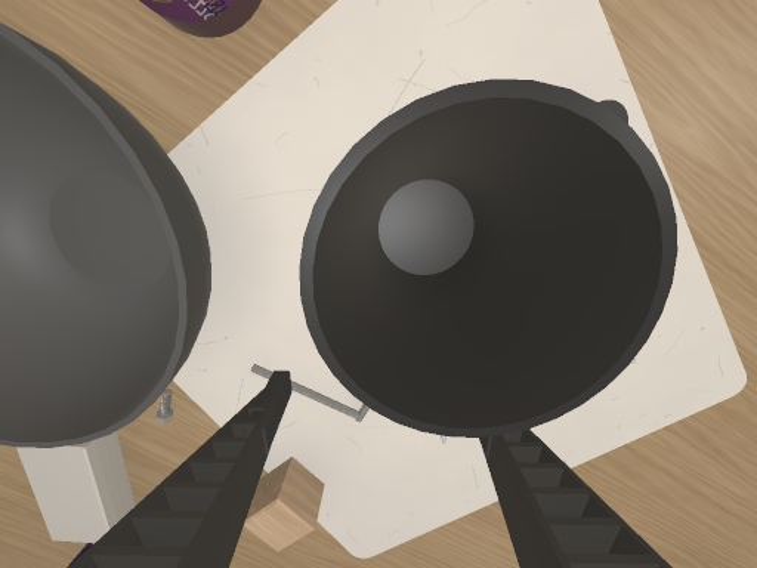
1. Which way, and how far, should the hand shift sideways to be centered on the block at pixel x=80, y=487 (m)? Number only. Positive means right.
-0.200
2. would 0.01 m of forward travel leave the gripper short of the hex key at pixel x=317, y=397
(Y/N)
Y.
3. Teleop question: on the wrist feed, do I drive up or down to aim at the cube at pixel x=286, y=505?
down
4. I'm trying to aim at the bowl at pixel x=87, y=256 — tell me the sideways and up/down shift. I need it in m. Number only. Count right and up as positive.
-0.167, 0.056
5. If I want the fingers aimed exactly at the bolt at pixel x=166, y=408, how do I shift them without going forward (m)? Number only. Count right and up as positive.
-0.143, -0.048
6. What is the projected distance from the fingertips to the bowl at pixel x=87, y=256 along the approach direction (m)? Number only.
0.040
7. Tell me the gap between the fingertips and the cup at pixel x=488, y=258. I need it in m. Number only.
0.083
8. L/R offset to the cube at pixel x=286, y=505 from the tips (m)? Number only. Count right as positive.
-0.058
